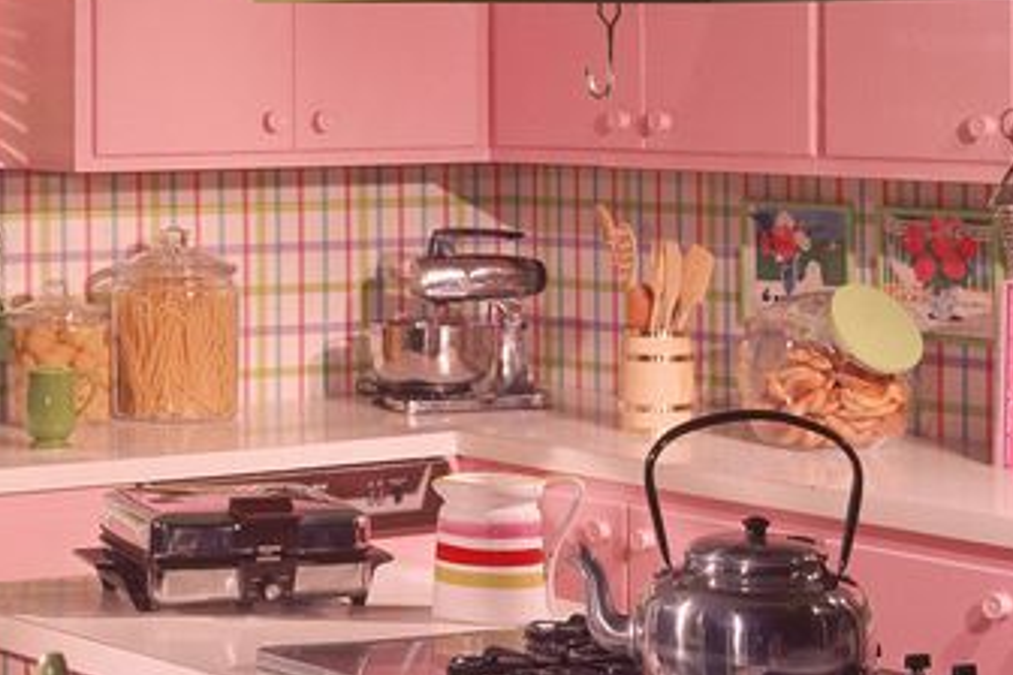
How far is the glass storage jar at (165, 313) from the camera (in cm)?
623.4
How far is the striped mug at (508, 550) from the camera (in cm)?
394.5
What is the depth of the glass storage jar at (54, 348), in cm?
614.1
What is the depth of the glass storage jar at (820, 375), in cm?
586.3
